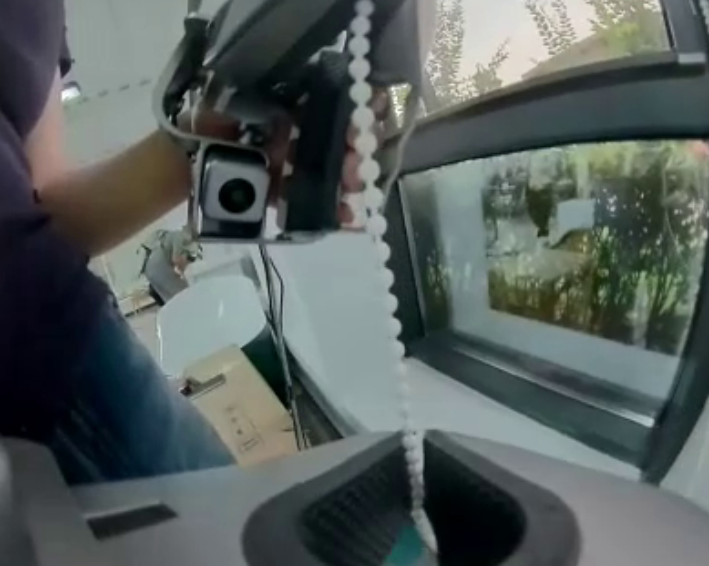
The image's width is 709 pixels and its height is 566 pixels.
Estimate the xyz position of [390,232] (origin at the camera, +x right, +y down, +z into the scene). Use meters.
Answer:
(0.104, -0.151, 0.796)

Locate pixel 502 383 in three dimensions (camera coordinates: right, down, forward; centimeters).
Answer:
(36.8, 26.0, 60.2)

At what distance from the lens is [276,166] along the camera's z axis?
0.487 feet

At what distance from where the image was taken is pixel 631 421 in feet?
1.10

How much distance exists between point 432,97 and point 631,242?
0.66m

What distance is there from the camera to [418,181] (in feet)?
2.58

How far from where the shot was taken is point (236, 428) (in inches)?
24.42

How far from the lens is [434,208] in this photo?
83.7cm

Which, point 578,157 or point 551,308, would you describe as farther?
point 551,308

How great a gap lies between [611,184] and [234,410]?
1.03 meters

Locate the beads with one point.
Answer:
(381, 255)

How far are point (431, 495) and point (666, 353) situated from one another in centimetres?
66.4

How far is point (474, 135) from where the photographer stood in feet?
1.41

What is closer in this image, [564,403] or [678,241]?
[678,241]

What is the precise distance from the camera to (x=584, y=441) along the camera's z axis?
1.245 ft

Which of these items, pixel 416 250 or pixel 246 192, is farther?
pixel 416 250

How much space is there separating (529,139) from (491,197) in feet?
1.03

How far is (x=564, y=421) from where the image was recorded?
42.6 cm
